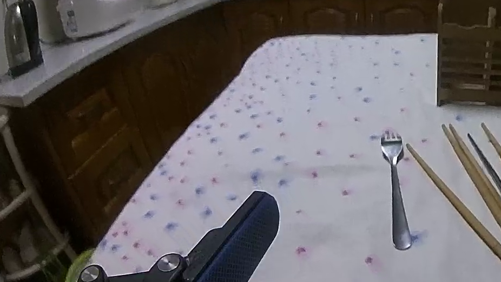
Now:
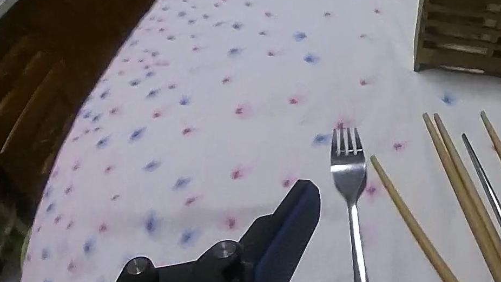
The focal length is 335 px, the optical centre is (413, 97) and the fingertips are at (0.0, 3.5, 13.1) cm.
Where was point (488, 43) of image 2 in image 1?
[484, 80]
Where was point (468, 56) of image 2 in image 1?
[473, 92]
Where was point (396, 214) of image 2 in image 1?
[421, 171]
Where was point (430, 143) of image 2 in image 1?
[446, 139]
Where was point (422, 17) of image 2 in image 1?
[439, 69]
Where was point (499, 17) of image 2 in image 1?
[488, 61]
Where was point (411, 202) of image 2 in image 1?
[432, 165]
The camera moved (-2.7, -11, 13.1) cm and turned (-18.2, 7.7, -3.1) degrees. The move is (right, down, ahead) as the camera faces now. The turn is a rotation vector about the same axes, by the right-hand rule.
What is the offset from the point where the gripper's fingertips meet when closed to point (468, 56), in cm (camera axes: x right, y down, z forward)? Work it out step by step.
Match in image 1: (473, 92)
Lens distortion: small
Corrected for the turn = (473, 92) rotated by (18.2, -7.7, 3.1) degrees = (432, -16)
Parallax in y = -16 − 56 = -72 px
Pixels from centre = -16 − 97 = -113 px
Depth = (focal length × move down − pixels from centre × move ahead) ÷ parallax = (335 × (-11) − (-113) × 13.1) ÷ (-72) = (-3685 − (-1480.3)) ÷ (-72) = -2204.7 ÷ (-72) = 30.6 cm
Right of the camera = (x − centre x) × depth ÷ focal length = (468 − 413) × 30.6 ÷ 335 = 5.0 cm
Down from the camera = (y − centre y) × depth ÷ focal length = (56 − 97) × 30.6 ÷ 335 = -3.7 cm
From the fingertips = (right, down, depth) − fingertips = (5.0, -3.7, 30.6) − (0.0, 3.5, 13.1) = (5.0, -7.2, 17.5) cm
Between the fingers? no
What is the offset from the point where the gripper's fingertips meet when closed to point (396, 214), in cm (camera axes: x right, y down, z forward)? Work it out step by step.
Match in image 1: (421, 171)
Lens distortion: small
Corrected for the turn = (421, 171) rotated by (18.2, -7.7, 3.1) degrees = (375, 62)
Parallax in y = 62 − 214 = -152 px
Pixels from centre = 62 − 97 = -35 px
Depth = (focal length × move down − pixels from centre × move ahead) ÷ parallax = (335 × (-11) − (-35) × 13.1) ÷ (-152) = (-3685 − (-458.5)) ÷ (-152) = -3226.5 ÷ (-152) = 21.2 cm
Right of the camera ≈ -1.2 cm
Down from the camera ≈ 7.8 cm
From the fingertips = (right, down, depth) − fingertips = (-1.2, 7.8, 21.2) − (0.0, 3.5, 13.1) = (-1.2, 4.3, 8.1) cm
Between the fingers? no
